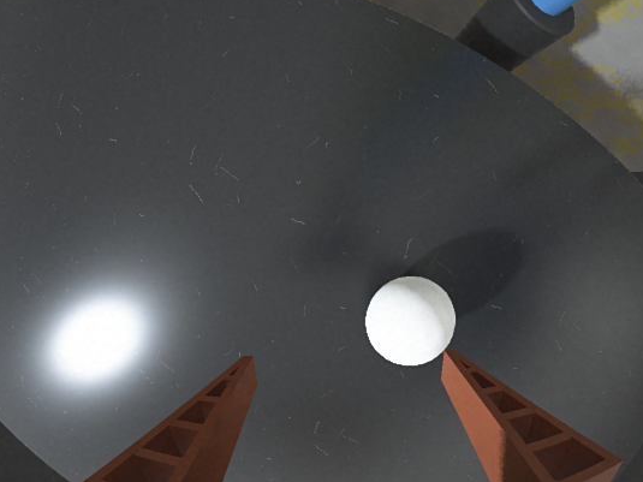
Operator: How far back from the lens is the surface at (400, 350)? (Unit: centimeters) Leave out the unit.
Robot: 19.6
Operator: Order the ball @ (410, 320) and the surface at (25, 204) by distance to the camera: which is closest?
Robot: ball @ (410, 320)
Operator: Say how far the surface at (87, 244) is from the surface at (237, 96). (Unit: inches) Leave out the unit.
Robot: 8.1
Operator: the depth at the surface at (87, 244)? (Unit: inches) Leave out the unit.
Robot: 10.1
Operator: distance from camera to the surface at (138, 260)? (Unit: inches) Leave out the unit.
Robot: 10.1
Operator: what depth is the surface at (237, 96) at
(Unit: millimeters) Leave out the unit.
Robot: 238
